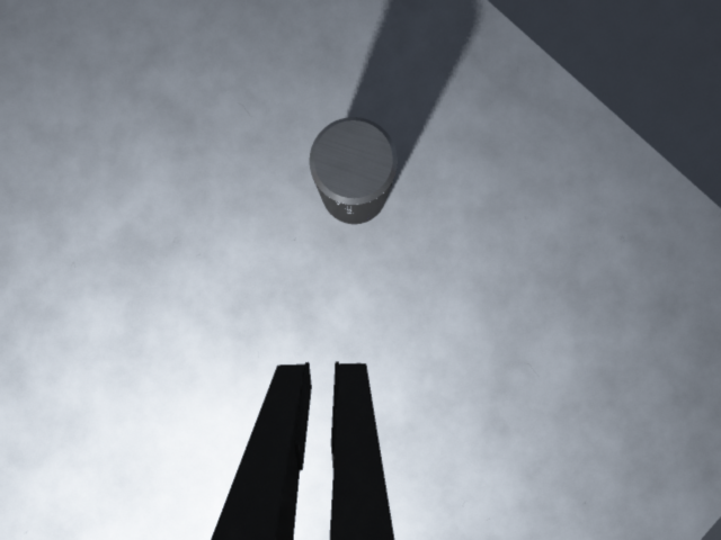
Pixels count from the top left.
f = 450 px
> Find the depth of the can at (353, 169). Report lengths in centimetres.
33.2 centimetres
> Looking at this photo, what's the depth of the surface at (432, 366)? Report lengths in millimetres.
450 millimetres
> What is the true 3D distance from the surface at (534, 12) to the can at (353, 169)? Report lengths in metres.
1.211 metres
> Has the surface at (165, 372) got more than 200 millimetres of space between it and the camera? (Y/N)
Y
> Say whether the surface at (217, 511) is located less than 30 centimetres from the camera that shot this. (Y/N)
N
